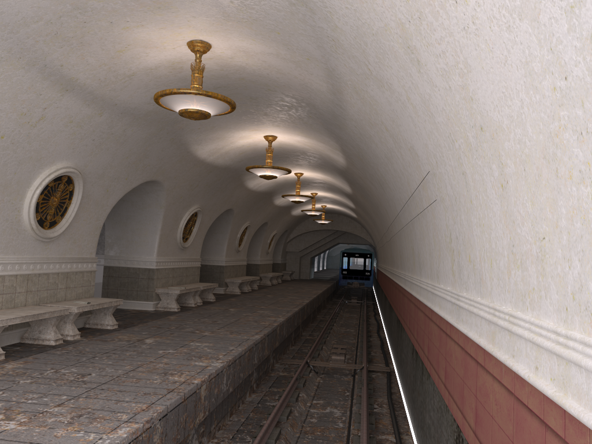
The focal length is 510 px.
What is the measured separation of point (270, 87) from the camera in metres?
7.75

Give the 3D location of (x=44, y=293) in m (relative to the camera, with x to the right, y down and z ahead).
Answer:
(-3.88, 1.10, 7.90)

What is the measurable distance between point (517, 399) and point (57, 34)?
5.59m

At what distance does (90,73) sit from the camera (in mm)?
6496

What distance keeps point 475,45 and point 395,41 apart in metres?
1.26

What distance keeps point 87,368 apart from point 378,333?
12113 mm

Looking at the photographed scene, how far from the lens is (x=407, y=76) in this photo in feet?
11.8

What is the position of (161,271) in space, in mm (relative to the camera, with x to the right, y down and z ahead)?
(-3259, 1198, 12430)

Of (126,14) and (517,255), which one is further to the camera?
(126,14)

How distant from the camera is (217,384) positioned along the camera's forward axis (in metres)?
6.32

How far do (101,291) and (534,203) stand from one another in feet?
38.5

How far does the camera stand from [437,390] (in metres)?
5.37

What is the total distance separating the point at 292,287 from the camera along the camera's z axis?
77.7 feet

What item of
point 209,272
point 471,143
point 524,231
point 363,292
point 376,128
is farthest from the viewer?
point 363,292

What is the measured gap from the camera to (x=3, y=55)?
5392mm

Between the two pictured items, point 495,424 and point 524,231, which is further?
point 495,424

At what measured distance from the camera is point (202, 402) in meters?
5.77

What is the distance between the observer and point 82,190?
8247 millimetres

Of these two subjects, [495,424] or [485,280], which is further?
[485,280]

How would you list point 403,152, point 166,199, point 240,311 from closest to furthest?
1. point 403,152
2. point 166,199
3. point 240,311

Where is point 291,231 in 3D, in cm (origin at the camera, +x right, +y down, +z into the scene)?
(-25, 56, 3002)

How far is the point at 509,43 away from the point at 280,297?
16.0 m

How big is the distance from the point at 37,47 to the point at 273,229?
19.5 meters
